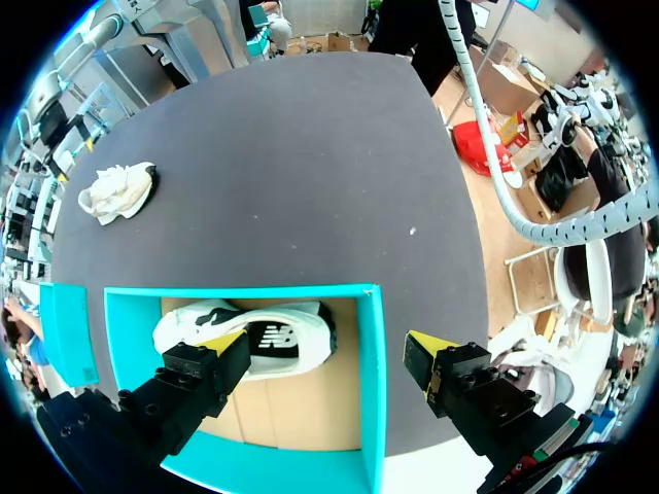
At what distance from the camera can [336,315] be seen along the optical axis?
0.307 m

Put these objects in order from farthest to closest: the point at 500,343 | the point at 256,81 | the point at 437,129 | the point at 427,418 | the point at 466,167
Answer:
the point at 466,167
the point at 500,343
the point at 256,81
the point at 437,129
the point at 427,418

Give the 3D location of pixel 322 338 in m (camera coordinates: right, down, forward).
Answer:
(-0.005, 0.092, 0.220)

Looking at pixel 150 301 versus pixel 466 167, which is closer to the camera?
pixel 150 301

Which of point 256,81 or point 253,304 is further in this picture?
point 256,81

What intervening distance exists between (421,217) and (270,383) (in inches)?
14.29

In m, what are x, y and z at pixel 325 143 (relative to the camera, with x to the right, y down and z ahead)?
(-0.004, -0.199, 0.365)

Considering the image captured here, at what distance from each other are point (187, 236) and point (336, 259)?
0.274 meters

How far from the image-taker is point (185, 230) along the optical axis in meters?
0.344

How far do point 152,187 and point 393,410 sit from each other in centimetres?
66.3

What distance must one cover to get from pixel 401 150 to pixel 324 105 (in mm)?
189

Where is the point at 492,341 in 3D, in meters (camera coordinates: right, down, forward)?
(0.947, 0.512, 0.908)

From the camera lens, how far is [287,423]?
0.274 m

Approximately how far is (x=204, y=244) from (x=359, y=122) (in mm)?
371

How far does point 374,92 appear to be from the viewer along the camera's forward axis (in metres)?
0.392

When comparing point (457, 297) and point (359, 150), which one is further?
point (359, 150)

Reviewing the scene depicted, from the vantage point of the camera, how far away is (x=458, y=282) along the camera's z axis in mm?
313

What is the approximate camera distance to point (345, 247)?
329 mm

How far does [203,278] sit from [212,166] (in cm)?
22.0

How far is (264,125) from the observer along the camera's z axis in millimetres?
380

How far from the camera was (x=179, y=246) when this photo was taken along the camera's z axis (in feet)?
1.111

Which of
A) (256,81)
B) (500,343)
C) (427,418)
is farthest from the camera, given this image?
(500,343)

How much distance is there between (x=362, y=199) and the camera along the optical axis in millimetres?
343
